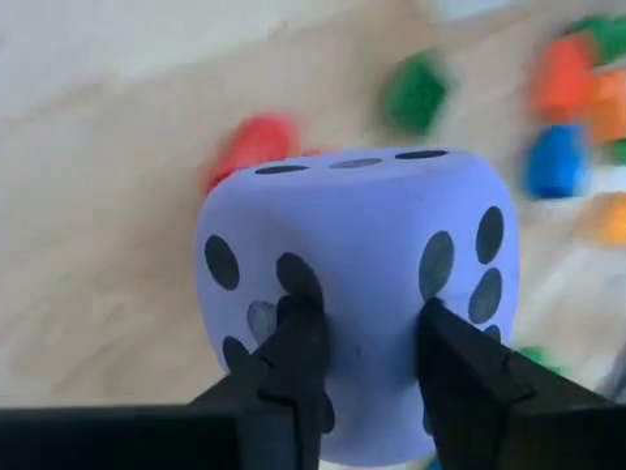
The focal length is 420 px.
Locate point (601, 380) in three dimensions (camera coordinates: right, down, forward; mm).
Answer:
(302, 152, 428)

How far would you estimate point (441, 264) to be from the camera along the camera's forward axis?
3.86 inches

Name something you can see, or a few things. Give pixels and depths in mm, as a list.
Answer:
- purple dice [355,255]: 91 mm

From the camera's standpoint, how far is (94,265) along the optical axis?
7.02 inches

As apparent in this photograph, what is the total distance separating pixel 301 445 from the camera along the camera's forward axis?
6.5 centimetres

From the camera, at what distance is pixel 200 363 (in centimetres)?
20.4

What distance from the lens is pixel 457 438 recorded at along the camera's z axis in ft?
0.244

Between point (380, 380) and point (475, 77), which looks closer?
point (380, 380)

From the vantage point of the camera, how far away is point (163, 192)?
0.192 m

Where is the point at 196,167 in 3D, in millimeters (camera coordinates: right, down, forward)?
(-54, -31, 199)

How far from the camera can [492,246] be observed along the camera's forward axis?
0.370 feet

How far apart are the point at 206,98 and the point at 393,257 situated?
0.480 feet

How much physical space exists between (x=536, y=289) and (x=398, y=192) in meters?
0.317

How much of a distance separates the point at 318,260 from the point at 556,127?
0.337 metres

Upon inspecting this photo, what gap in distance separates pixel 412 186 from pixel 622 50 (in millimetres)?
437

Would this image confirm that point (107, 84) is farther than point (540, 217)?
No

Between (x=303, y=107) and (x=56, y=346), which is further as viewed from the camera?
(x=303, y=107)

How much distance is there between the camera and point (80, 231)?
0.575 ft
